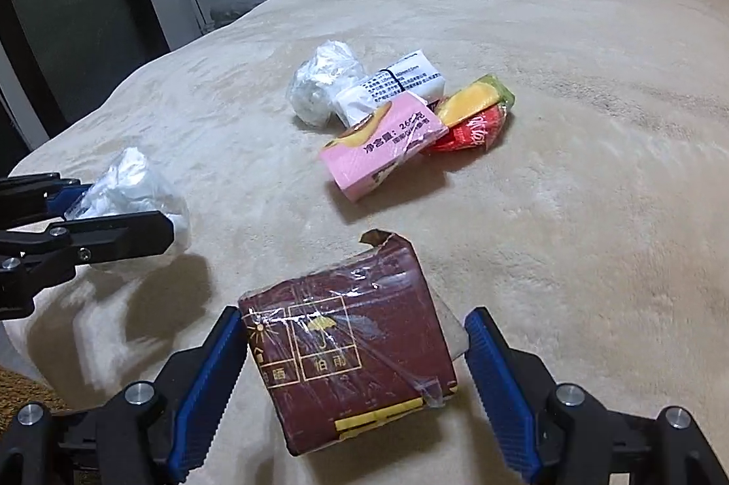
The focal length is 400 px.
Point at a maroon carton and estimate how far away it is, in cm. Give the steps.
Position in the image: (351, 359)
Endpoints: (260, 373), (439, 306)
Apparent size = sqrt((439 - 260)^2 + (373 - 306)^2) = 191 px
Physical size: about 5.2 cm
Distance = focal length * physical size / apparent size = 400 * 5.2 / 191 = 10.9 cm
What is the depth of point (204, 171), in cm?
26.8
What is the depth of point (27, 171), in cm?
36.1
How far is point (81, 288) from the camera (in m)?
0.212
